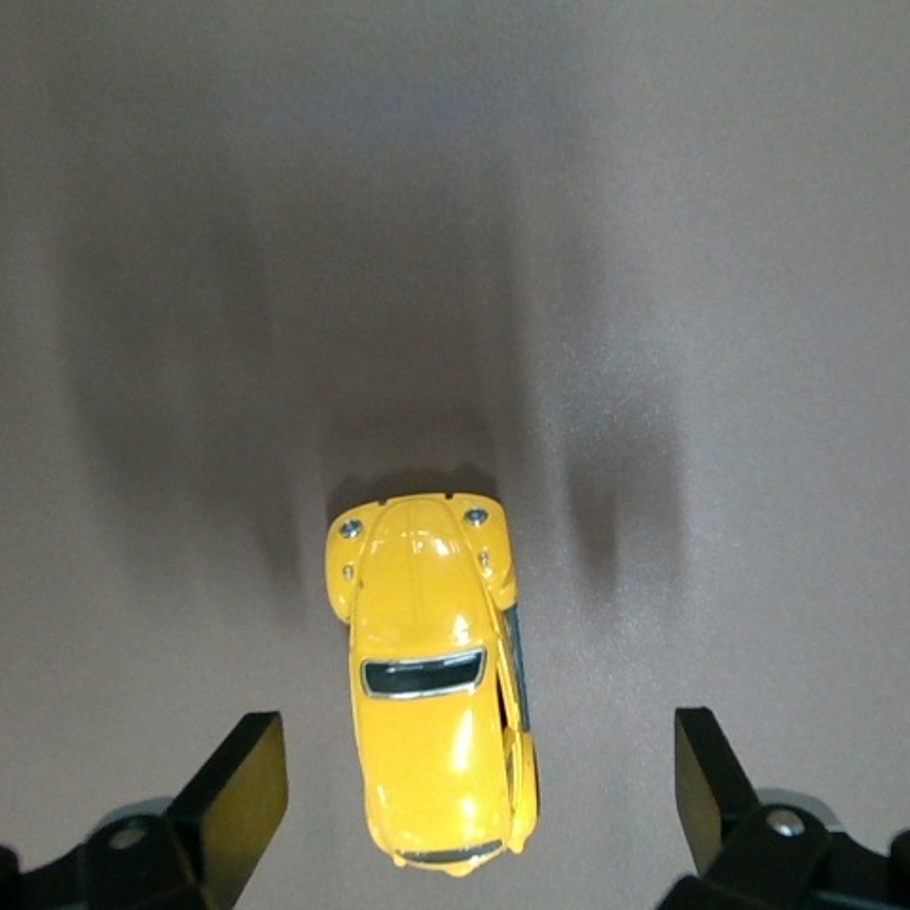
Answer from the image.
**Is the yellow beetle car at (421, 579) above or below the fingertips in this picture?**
In the picture, the yellow beetle car at (421, 579) is above the fingertips.

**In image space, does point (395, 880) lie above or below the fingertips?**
Point (395, 880) appears below the fingertips in the picture.

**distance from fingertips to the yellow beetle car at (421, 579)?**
The fingertips are 3.5 centimetres from the yellow beetle car at (421, 579).

